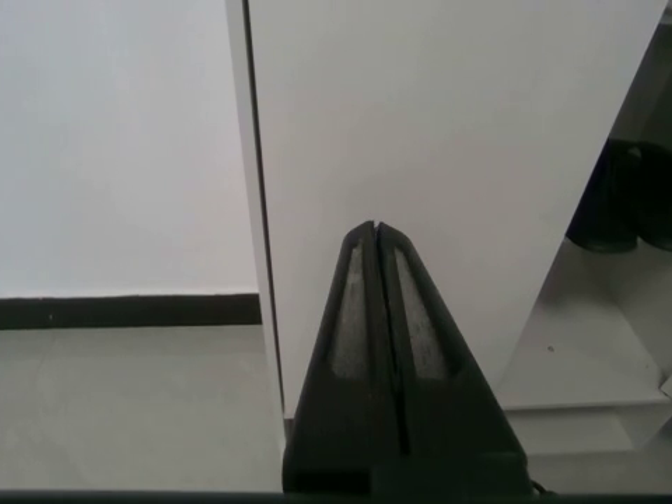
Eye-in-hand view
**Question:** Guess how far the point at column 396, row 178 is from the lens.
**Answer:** 329 millimeters

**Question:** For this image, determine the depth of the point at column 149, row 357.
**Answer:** 798 millimeters

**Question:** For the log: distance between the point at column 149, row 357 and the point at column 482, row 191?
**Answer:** 674 millimeters

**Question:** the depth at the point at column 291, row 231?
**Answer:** 348 millimeters

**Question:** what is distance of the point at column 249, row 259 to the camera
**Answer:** 763 millimeters

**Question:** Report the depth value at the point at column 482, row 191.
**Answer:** 346 millimeters

